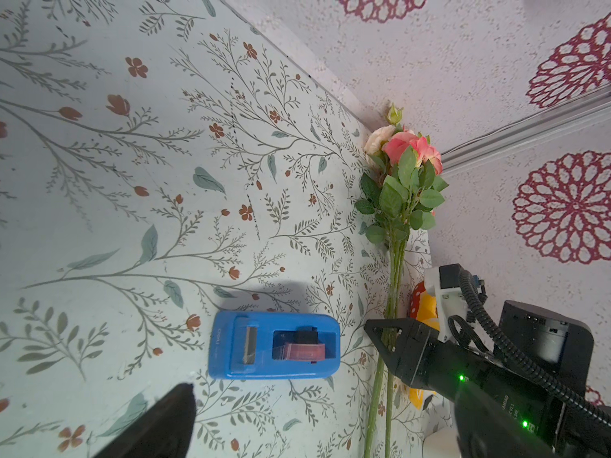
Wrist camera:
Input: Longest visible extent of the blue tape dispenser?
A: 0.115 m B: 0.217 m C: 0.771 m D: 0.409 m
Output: A
